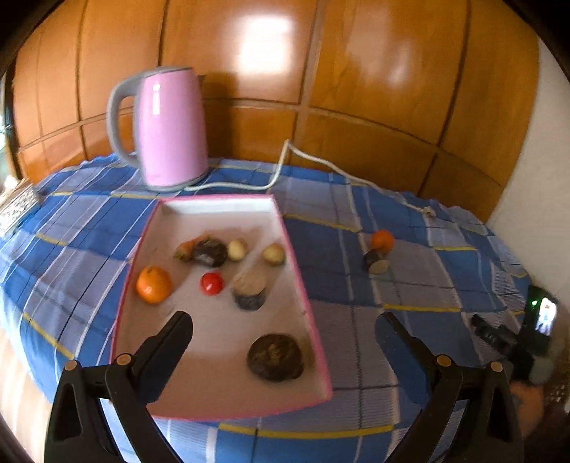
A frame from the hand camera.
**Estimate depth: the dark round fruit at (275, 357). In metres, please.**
The camera is 0.158 metres from the dark round fruit at (275, 357).

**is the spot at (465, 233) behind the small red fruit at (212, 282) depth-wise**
Yes.

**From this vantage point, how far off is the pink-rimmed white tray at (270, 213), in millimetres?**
It's 332 millimetres away.

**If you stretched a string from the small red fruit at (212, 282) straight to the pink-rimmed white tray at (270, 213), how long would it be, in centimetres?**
Estimated: 15.8 centimetres.

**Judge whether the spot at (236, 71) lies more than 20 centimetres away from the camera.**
Yes.

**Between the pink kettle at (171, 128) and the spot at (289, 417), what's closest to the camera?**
It looks like the spot at (289, 417) is nearer.

